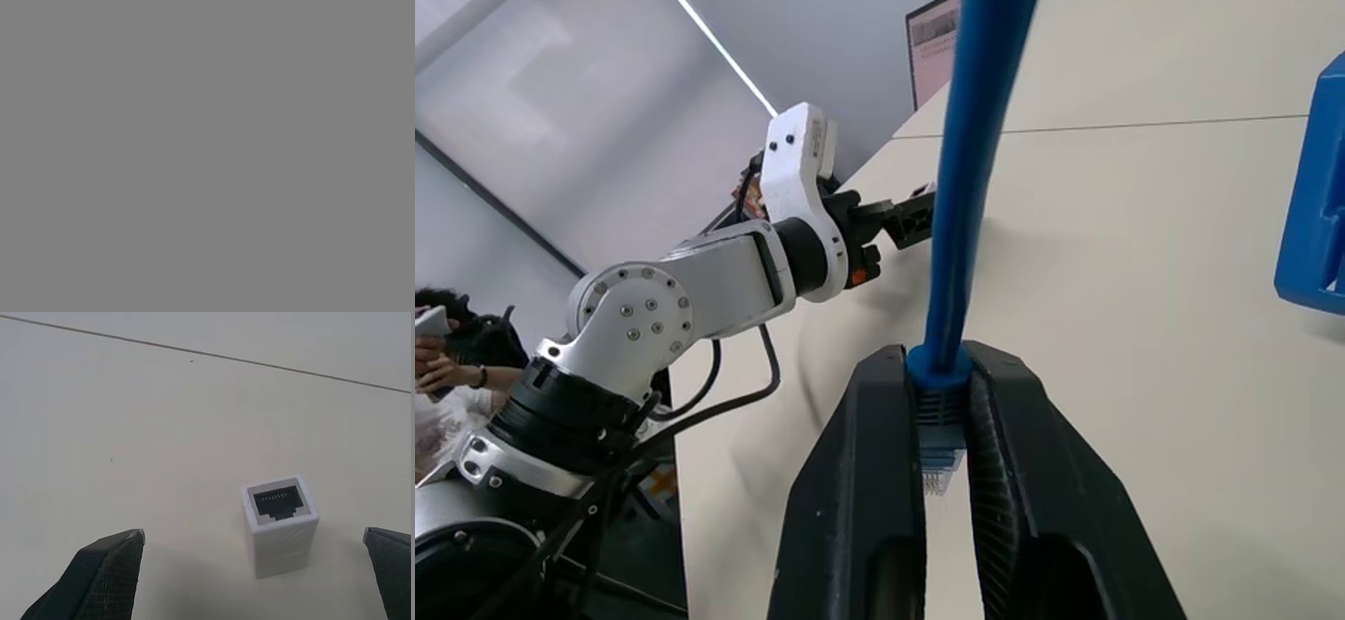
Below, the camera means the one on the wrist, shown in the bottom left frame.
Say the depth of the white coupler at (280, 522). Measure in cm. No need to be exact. 10 cm
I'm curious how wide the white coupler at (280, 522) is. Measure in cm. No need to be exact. 2 cm
